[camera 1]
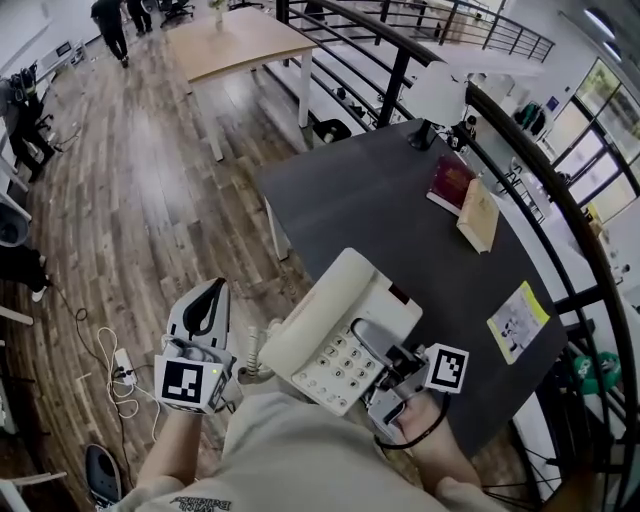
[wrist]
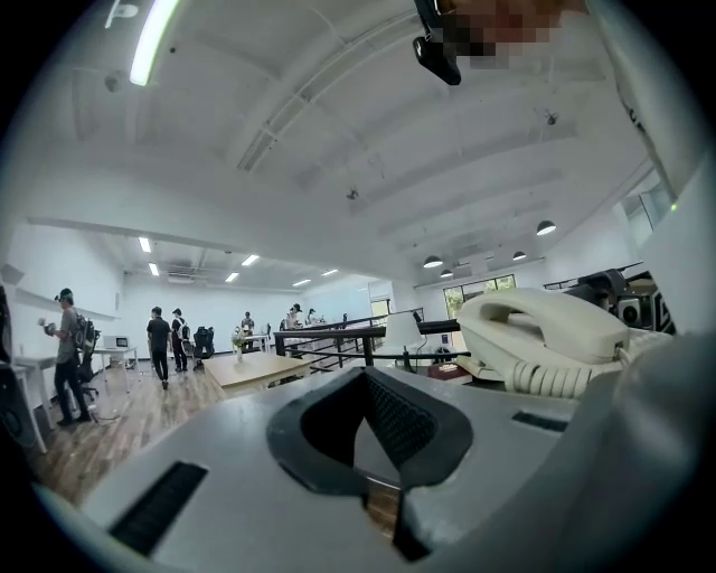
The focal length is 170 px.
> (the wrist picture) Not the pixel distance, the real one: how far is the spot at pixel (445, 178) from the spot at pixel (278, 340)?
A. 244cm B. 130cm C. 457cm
C
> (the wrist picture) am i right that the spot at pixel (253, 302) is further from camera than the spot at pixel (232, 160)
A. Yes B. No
A
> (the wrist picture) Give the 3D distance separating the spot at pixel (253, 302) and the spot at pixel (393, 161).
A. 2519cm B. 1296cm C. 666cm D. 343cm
C
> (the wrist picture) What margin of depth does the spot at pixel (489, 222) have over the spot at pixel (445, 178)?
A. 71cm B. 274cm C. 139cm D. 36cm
C
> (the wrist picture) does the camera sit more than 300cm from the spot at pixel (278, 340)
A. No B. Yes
A
